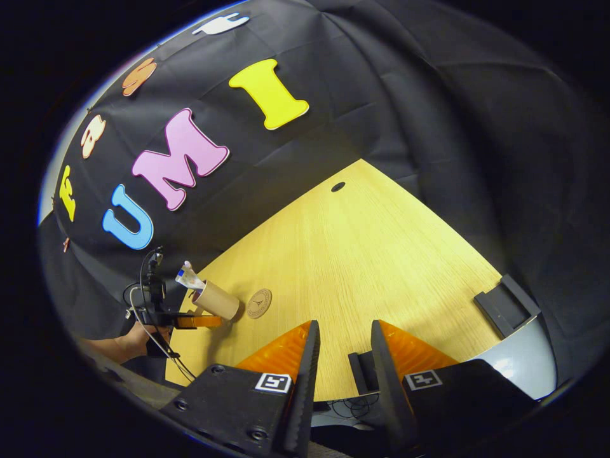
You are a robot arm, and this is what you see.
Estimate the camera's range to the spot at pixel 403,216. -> 0.32 meters.
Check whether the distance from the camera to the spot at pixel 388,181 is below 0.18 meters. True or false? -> false
